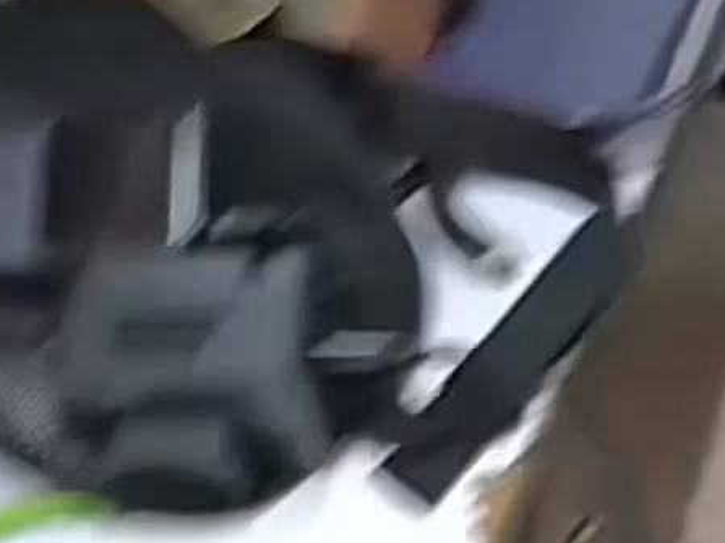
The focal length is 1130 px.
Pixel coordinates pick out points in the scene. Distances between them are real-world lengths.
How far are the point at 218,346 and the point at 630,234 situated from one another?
0.21m

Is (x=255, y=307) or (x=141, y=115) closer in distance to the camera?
(x=255, y=307)

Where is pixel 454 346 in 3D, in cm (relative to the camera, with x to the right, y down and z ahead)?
(3.5, 2.8, 43.0)

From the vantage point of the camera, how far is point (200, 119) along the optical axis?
0.38m

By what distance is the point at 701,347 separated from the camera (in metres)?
1.31

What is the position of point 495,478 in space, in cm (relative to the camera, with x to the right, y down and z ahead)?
(4.6, 7.1, 39.2)

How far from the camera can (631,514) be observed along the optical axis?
4.012ft

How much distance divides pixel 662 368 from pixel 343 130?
945 mm

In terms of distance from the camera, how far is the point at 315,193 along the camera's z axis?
1.332 ft

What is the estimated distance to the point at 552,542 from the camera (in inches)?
46.90

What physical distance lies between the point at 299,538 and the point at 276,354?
69 millimetres

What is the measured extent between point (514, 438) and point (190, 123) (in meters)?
0.16

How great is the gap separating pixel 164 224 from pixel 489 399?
0.425 feet

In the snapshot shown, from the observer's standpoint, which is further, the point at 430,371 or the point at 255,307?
the point at 430,371

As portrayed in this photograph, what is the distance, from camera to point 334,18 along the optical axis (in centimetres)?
47.1

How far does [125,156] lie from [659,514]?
0.98 m

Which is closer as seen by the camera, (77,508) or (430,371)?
(77,508)

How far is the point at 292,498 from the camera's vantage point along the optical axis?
38.6 centimetres

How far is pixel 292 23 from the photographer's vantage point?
46.6 cm

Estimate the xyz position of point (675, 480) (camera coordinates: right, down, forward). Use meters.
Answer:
(0.345, 0.229, 1.252)

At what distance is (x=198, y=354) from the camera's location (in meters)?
0.34
